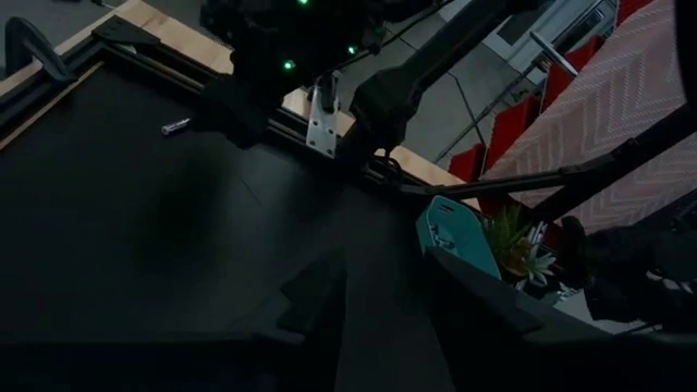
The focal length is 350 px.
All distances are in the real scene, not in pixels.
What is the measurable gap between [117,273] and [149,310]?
4.4 cm

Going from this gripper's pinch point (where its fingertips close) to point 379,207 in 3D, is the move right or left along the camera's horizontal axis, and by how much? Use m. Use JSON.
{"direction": "right", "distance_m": 0.037}

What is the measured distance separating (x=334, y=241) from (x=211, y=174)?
0.177 metres

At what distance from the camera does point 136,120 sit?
0.416m

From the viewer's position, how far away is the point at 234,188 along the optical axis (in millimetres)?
436

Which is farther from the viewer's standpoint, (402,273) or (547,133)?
(547,133)

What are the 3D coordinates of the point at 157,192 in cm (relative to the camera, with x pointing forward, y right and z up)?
(37.5, -20.7, 0.8)

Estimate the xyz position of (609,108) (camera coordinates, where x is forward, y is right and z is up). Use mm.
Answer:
(1287, 953, 335)

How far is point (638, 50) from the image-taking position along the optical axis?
1154 mm

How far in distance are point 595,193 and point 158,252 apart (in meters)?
0.645

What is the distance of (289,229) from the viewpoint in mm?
445

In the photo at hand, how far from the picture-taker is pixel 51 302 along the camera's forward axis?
269 millimetres

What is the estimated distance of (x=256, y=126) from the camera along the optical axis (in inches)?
12.68

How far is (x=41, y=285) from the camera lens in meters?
0.272

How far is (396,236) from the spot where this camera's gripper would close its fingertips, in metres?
0.453

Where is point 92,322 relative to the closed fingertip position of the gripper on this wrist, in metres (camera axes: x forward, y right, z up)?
(0.165, -0.214, -0.078)

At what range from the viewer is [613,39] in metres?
1.187

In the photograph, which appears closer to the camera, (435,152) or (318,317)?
(318,317)

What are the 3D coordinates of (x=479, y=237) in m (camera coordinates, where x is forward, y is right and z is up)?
(0.576, 0.211, -0.063)

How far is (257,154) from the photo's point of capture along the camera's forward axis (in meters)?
0.496

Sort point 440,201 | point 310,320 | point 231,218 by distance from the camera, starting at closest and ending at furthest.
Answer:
point 310,320 < point 231,218 < point 440,201

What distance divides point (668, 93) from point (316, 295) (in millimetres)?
1637

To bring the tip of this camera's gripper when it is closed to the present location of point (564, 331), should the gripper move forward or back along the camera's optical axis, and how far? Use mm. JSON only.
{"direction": "back", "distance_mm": 52}

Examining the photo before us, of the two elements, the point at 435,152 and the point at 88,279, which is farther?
the point at 435,152

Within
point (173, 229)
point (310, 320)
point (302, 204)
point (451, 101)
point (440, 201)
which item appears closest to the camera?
point (310, 320)

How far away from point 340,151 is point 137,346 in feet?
1.754

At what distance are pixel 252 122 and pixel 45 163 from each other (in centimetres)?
20.2
